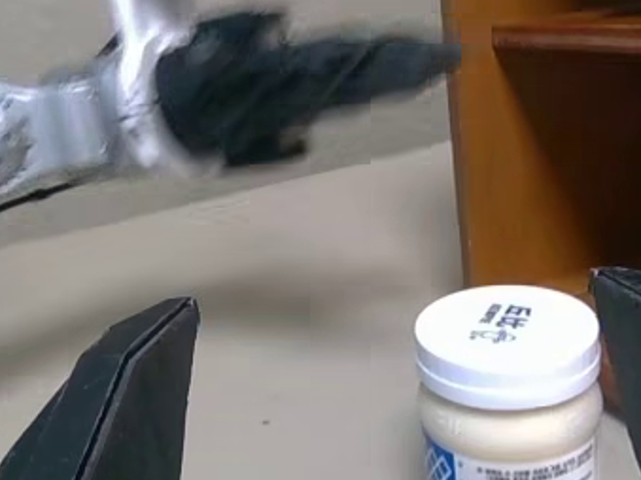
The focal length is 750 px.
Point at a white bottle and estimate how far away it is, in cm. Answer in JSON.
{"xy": [509, 354], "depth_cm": 20.7}
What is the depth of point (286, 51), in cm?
30.6
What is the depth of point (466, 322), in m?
0.228
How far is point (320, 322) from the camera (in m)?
0.432
